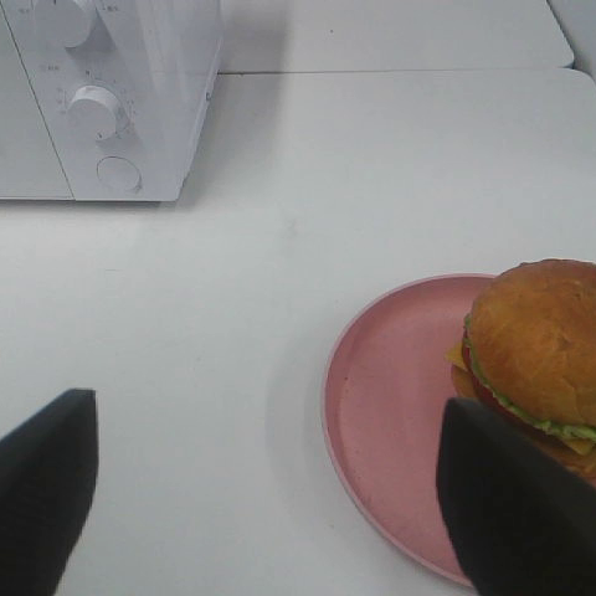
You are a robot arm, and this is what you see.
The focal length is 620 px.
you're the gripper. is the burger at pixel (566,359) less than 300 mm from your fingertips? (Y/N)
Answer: Y.
